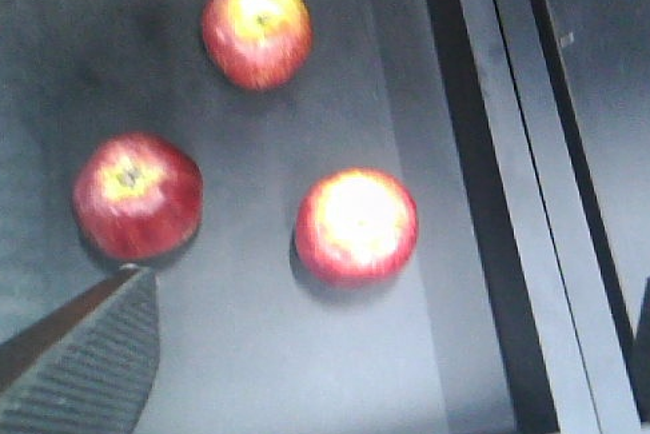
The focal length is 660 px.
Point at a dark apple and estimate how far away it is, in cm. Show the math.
Pixel: (357, 221)
Endpoints: (295, 227), (417, 227)
Apparent size = 417 − 295 = 122 px
Physical size ≈ 7.6 cm
Distance = focal length × physical size / apparent size = 660 × 7.6 / 122 = 41.1 cm
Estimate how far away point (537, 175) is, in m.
0.44
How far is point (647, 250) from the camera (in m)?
0.47
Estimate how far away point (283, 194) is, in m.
0.47
